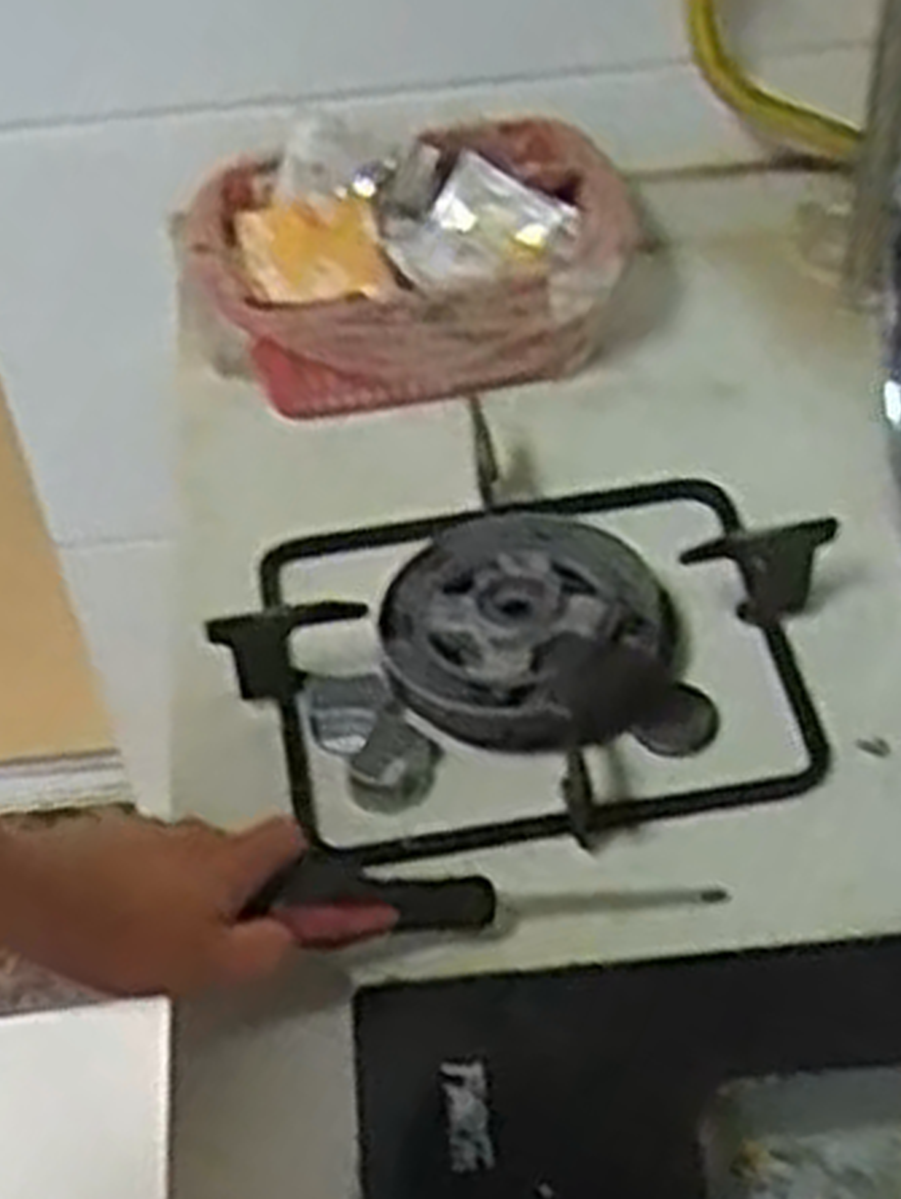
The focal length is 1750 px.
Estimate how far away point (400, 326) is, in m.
0.888
